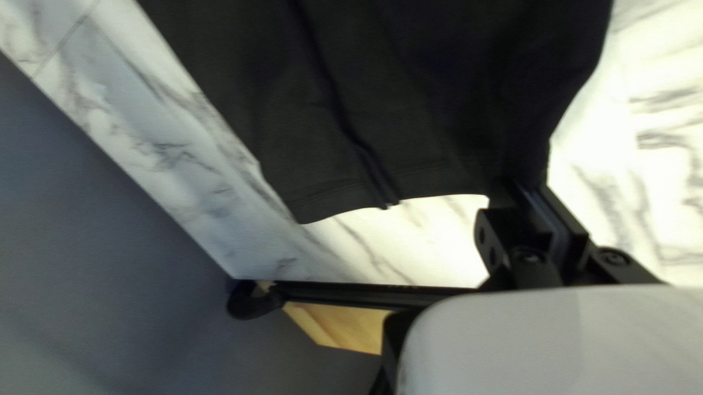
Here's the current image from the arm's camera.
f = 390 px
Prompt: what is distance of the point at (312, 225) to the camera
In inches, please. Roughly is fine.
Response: Around 14 inches

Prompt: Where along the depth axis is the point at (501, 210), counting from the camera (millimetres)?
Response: Around 139 millimetres

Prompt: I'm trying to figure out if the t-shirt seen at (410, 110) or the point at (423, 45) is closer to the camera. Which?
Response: The point at (423, 45)

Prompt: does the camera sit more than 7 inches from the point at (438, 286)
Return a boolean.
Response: True

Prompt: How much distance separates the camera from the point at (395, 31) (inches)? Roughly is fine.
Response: Around 7 inches

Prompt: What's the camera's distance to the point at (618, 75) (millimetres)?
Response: Around 168 millimetres

